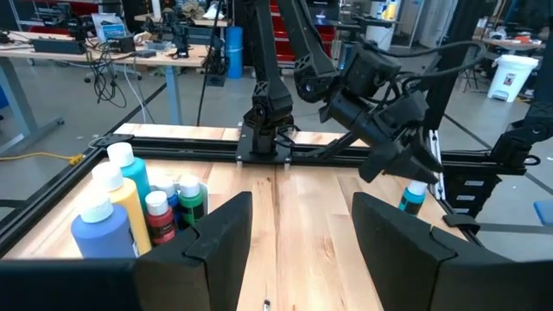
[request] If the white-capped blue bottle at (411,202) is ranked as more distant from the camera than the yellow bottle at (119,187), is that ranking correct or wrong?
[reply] correct
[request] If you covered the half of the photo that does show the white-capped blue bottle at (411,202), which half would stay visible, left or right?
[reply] left
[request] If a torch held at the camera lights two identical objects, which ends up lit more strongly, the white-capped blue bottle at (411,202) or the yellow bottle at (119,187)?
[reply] the yellow bottle
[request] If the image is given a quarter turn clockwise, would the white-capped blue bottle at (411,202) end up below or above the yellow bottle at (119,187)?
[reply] below
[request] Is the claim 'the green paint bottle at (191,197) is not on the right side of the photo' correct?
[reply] yes
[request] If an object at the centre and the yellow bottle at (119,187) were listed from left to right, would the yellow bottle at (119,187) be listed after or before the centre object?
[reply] before
